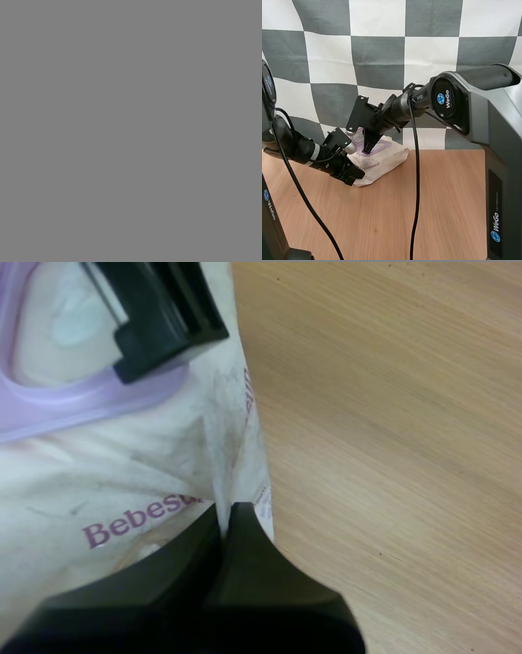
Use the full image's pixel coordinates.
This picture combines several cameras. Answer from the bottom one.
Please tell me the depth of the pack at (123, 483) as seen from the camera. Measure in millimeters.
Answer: 155 millimeters.
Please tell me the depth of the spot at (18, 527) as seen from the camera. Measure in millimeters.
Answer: 143 millimeters.
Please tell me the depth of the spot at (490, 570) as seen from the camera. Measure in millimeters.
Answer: 162 millimeters.
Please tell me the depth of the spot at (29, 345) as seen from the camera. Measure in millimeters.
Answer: 197 millimeters.
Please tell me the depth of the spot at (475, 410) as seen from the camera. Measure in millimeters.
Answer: 215 millimeters.
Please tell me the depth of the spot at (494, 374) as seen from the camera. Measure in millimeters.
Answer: 236 millimeters.
